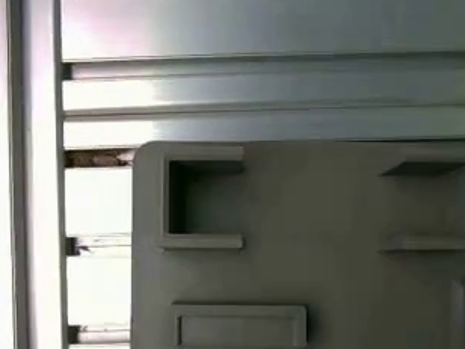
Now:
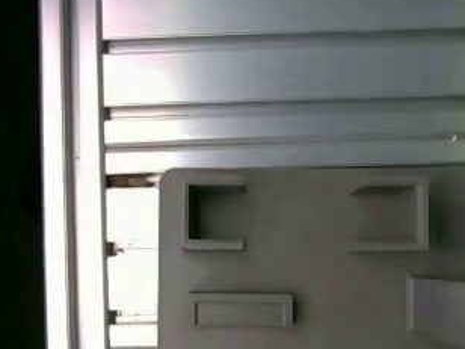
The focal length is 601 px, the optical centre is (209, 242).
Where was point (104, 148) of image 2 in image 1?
[63, 117]
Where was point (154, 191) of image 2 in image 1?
[127, 171]
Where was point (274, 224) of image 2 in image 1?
[281, 214]
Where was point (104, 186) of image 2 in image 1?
[63, 165]
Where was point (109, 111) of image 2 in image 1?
[69, 68]
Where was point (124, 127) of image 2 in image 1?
[88, 90]
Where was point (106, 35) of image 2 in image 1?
out of view
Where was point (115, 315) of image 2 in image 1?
[77, 331]
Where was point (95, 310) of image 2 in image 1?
[51, 324]
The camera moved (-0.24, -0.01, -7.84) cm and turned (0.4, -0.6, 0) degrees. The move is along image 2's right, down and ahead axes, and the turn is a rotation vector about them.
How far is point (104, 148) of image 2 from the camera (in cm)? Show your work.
Same point in image 1: (63, 117)
Lens distortion: small
With the camera's turn undone = (63, 117) rotated by (-0.4, 0.6, 0) degrees = (70, 122)
Parallax in x = 70 - 104 = -34 px
Pixels from centre = 70 - 209 = -139 px
Depth = (focal length * move right - pixels from centre * move ahead) / parallax = (601 * (-0.24) - (-139) * (-7.84)) / (-34) = (-144.24 - 1089.76) / (-34) = -1234 / (-34) = 36.3 cm
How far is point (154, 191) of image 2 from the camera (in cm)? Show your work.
Same point in image 1: (127, 171)
Lens distortion: small
With the camera's turn undone = (127, 171) rotated by (-0.4, 0.6, 0) degrees = (133, 175)
Parallax in x = 133 - 154 = -21 px
Pixels from centre = 133 - 209 = -76 px
Depth = (focal length * move right - pixels from centre * move ahead) / parallax = (601 * (-0.24) - (-76) * (-7.84)) / (-21) = (-144.24 - 595.84) / (-21) = -740.08 / (-21) = 35.2 cm
